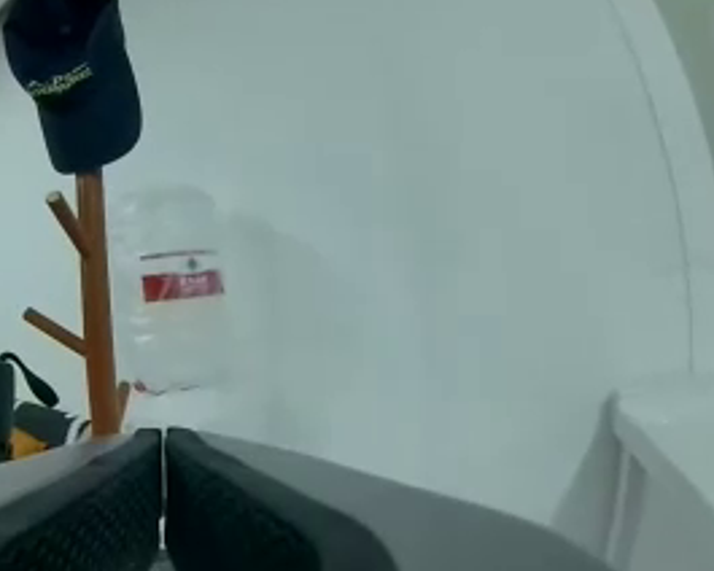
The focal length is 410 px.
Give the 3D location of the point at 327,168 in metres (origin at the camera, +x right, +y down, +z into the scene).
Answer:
(-0.057, -0.264, 0.930)

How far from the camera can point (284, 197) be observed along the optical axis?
3.155 feet

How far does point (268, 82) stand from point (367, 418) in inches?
32.81

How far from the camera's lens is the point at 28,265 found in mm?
1270

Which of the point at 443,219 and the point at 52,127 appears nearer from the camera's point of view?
the point at 52,127

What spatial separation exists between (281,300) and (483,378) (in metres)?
0.462

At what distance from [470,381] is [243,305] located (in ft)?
1.752

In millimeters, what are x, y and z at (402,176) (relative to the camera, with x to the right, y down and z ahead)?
(103, -225, 891)

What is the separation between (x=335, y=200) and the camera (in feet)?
3.051

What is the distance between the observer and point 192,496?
9.6cm

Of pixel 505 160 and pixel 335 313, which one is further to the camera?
pixel 335 313

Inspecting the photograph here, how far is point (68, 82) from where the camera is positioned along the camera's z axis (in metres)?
0.314

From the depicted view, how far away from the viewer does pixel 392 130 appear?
88.9 cm

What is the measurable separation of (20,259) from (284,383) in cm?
127.4

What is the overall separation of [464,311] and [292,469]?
0.811m

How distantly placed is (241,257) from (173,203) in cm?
24.4

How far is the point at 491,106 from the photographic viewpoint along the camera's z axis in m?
0.836

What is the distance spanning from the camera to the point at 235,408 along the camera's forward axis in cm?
95.5

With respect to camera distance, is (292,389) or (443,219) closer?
(443,219)

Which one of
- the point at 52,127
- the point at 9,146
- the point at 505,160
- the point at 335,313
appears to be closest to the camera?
the point at 52,127

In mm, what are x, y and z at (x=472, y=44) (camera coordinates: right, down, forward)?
(277, -484, 833)

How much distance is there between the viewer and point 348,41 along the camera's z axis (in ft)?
2.940

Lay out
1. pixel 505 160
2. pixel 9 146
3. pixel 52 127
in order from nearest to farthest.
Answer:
pixel 52 127
pixel 505 160
pixel 9 146
